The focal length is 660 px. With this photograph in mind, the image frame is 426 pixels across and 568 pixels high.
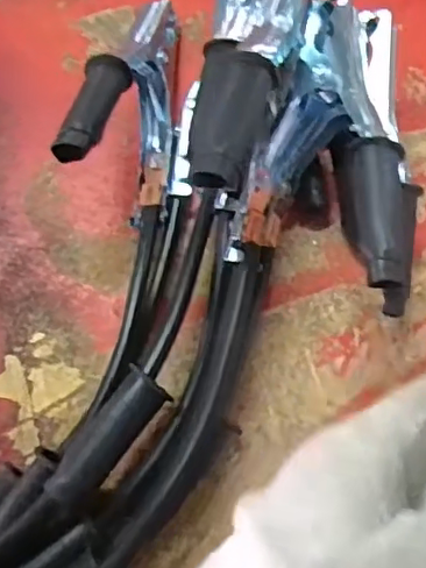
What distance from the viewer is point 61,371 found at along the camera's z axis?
33.3 cm

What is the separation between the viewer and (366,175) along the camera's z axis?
260 millimetres

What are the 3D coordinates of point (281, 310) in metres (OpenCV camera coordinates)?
(0.035, 0.013, 0.336)

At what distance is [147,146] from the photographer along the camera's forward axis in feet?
1.180

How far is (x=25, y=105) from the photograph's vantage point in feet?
1.242

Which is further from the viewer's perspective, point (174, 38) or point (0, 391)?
point (174, 38)

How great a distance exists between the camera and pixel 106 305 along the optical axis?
33.9 cm

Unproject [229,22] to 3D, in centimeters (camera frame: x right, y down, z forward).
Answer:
(0.8, -13.0, 31.8)

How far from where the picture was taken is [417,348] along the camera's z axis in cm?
32.9

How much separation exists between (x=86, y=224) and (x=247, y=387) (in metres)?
0.120

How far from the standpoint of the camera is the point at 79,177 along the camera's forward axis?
359 mm

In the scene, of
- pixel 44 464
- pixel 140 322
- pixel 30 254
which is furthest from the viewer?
pixel 30 254

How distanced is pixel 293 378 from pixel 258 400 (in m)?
0.020

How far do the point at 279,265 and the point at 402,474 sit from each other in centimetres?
15.5

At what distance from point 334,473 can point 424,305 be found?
0.156 metres

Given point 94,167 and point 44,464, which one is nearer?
point 44,464

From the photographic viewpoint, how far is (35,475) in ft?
0.942

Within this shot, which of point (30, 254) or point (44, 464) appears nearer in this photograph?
point (44, 464)

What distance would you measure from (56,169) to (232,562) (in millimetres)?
233

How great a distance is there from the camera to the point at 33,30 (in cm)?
39.0

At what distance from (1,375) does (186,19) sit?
9.02 inches

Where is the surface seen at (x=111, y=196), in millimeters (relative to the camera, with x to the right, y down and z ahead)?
(-55, -48, 355)

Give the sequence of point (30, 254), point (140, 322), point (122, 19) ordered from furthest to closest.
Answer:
point (122, 19) → point (30, 254) → point (140, 322)
